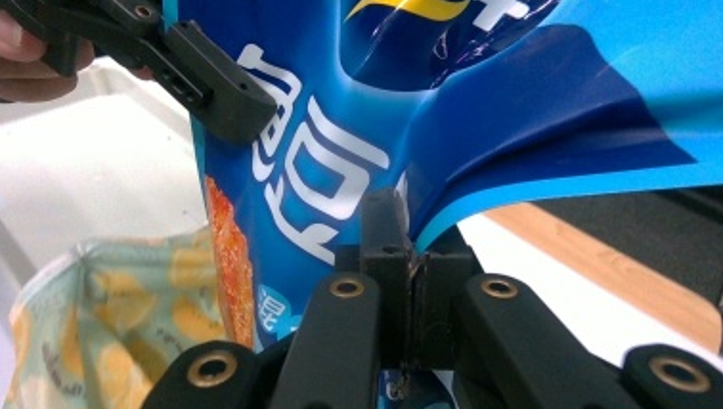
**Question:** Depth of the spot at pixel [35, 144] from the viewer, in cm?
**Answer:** Maybe 43.4 cm.

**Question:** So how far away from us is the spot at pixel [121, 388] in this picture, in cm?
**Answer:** The camera is 20.3 cm from the spot at pixel [121, 388].

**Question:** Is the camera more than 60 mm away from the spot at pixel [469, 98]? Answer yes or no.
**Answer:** yes

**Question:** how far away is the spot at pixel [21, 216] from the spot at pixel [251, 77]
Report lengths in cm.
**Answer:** Roughly 35.3 cm.

